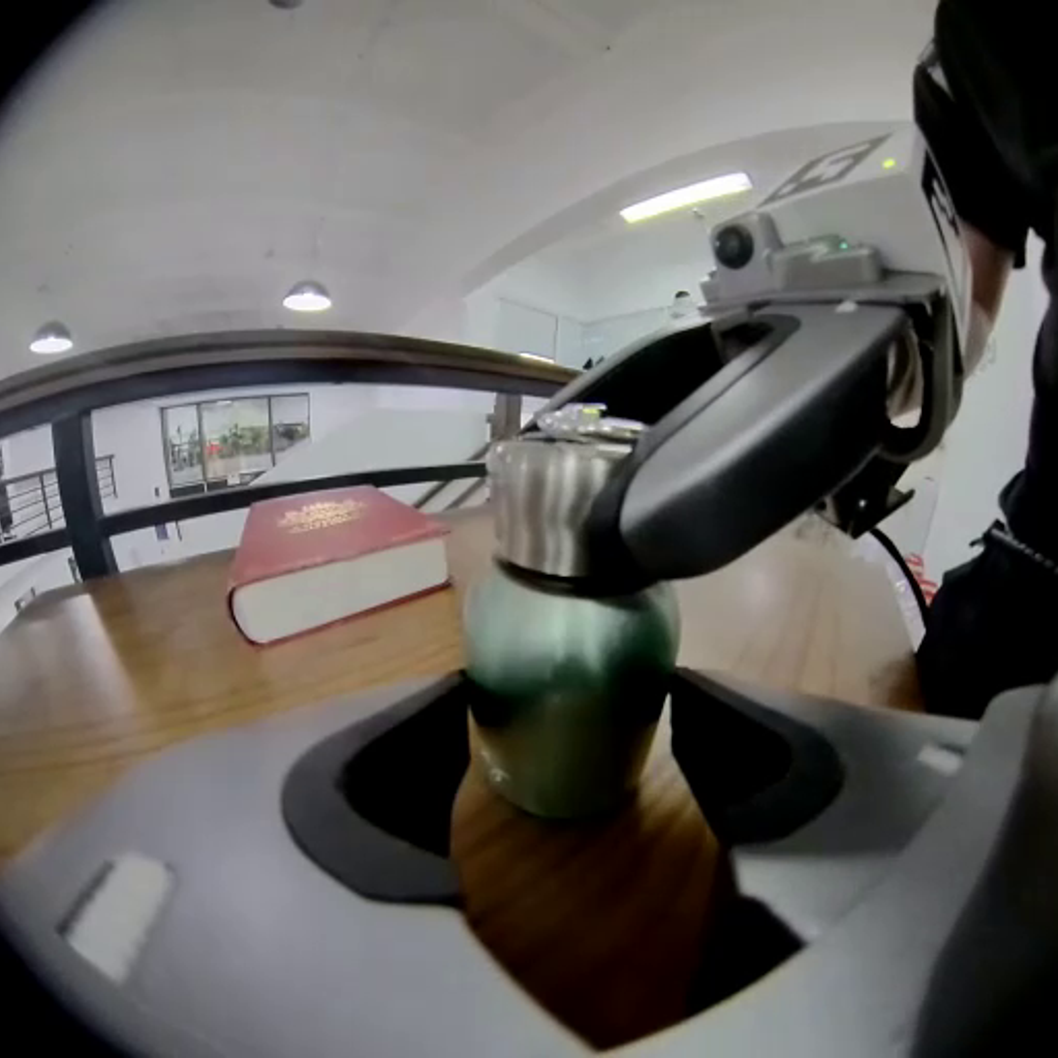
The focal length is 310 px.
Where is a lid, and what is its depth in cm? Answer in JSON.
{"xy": [546, 480], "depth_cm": 5.9}
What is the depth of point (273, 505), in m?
0.301
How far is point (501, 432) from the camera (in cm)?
221.7
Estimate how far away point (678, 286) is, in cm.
263.9
